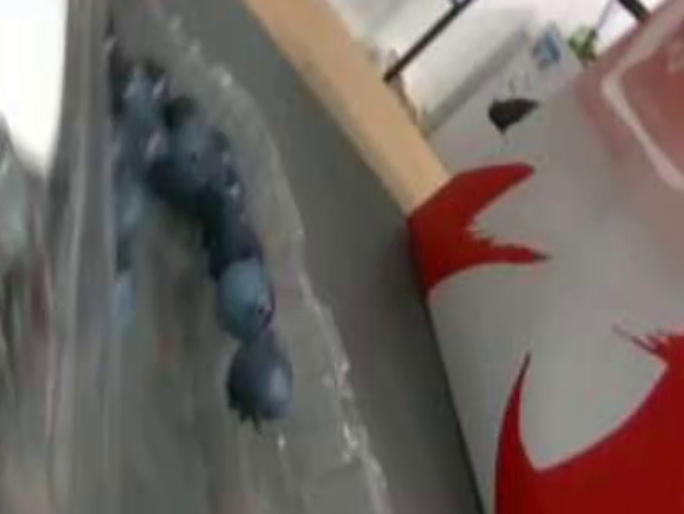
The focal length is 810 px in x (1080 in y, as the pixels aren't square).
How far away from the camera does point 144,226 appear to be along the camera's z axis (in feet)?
0.828

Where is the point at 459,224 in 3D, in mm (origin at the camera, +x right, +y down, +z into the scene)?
(77, -17, 551)

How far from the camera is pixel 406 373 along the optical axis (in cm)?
44.5

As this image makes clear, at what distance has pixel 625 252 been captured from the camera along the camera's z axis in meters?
0.443

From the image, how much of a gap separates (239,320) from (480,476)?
0.246 metres

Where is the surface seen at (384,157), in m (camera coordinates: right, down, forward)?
(0.032, -0.062, 0.660)

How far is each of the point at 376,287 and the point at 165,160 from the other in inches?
8.69

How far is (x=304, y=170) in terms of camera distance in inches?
17.75

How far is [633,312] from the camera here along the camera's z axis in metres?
0.426

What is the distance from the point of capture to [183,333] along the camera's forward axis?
0.248 metres

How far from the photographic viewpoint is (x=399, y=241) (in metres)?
0.572

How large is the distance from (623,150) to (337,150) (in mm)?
180

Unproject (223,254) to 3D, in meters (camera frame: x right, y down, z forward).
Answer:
(-0.041, -0.001, 0.271)

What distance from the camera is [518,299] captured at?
1.575 feet

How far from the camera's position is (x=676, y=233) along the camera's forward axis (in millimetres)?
425

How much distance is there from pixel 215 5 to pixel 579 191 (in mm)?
229

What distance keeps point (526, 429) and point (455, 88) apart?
2796mm
